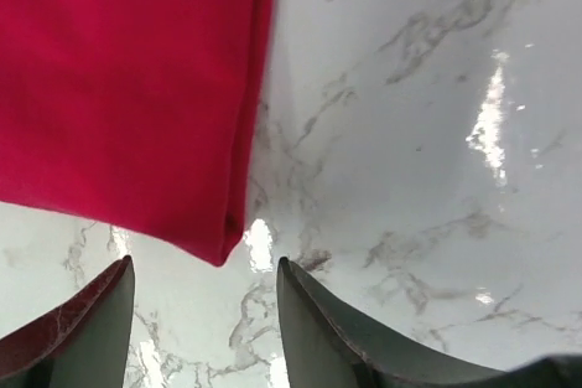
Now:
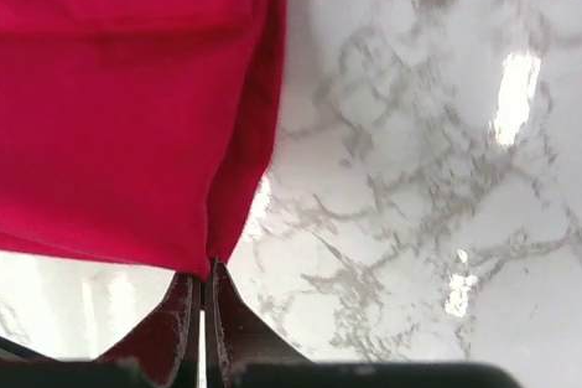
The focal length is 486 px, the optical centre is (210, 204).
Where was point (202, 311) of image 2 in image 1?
on the gripper
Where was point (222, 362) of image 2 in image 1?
on the gripper
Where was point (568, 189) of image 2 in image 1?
out of view
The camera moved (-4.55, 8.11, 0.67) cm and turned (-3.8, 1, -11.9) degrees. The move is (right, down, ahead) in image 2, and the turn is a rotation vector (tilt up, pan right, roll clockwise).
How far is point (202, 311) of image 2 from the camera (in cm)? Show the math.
Match in image 1: it moves with the camera, so can't triangulate
Estimated depth ≈ 10.6 cm
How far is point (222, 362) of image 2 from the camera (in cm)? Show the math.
Match in image 1: it moves with the camera, so can't triangulate
Estimated depth ≈ 7.5 cm
